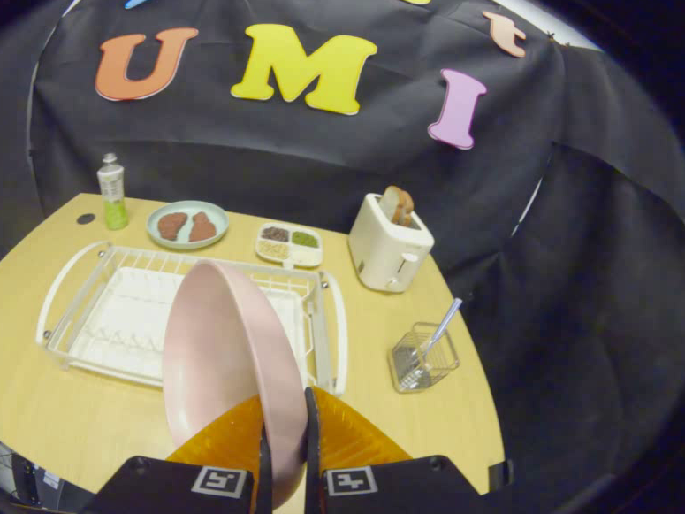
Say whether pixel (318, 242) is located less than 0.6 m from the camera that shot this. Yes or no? No.
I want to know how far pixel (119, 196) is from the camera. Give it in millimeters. About 486 mm.
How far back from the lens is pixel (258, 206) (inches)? About 32.1 in.
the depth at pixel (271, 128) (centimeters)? About 68.4 cm.
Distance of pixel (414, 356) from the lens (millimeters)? About 429 mm.
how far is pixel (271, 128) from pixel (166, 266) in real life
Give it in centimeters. About 49.5 cm.
